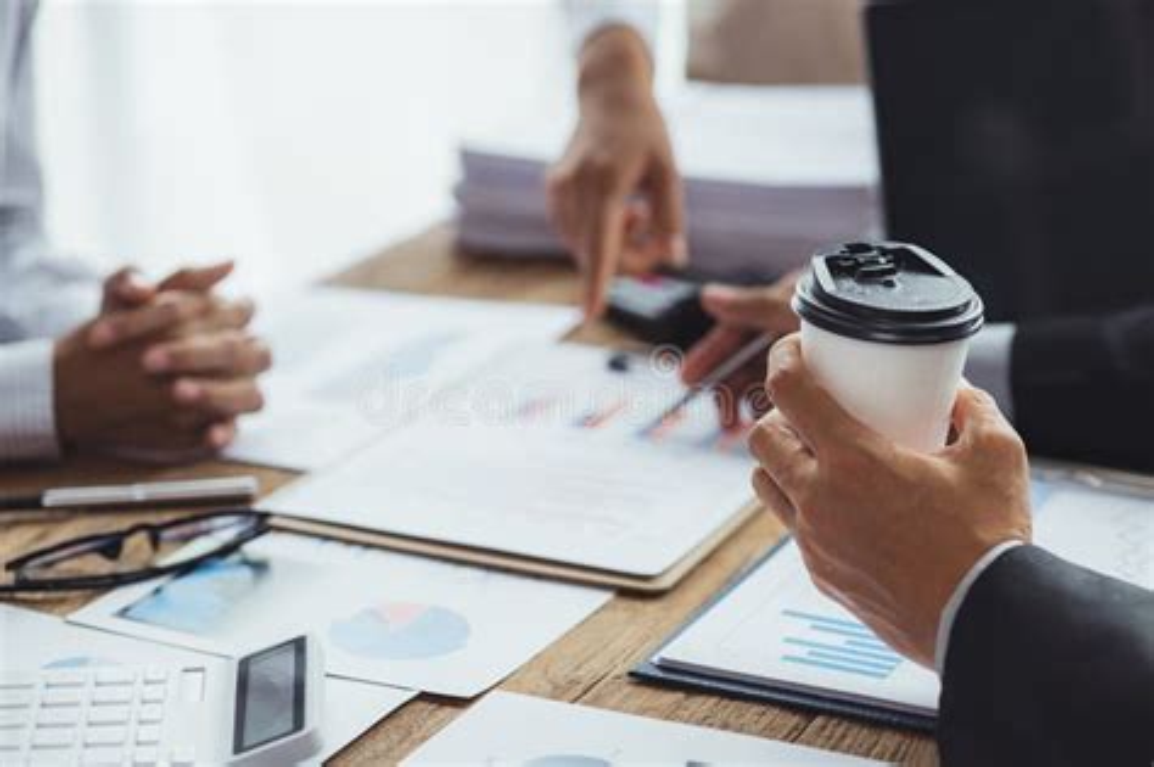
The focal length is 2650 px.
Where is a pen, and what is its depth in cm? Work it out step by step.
Location: (716, 376)
Edge pixels: (643, 432), (772, 337)
Size in the image = √((772 − 643)² + (432 − 337)²) = 160 px
Physical size ≈ 10.5 cm
Distance = focal length × physical size / size in the image = 2650 × 10.5 / 160 = 173.9 cm
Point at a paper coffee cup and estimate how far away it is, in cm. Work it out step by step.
Location: (889, 337)
Edge pixels: (848, 244), (940, 446)
Size in the image = √((940 − 848)² + (446 − 244)²) = 222 px
Physical size ≈ 10.6 cm
Distance = focal length × physical size / size in the image = 2650 × 10.6 / 222 = 126.5 cm
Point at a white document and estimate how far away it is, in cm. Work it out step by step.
Location: (354, 612)
Edge pixels: (76, 612), (592, 612)
Size in the image = 592 − 76 = 516 px
Physical size ≈ 28.3 cm
Distance = focal length × physical size / size in the image = 2650 × 28.3 / 516 = 145.3 cm
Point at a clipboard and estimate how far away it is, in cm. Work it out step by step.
Location: (517, 561)
Edge pixels: (273, 527), (760, 512)
Size in the image = √((760 − 273)² + (527 − 512)²) = 487 px
Physical size ≈ 27.2 cm
Distance = focal length × physical size / size in the image = 2650 × 27.2 / 487 = 148.0 cm
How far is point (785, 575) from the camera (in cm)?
147.3
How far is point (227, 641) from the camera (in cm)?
141.9
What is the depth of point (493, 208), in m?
2.092
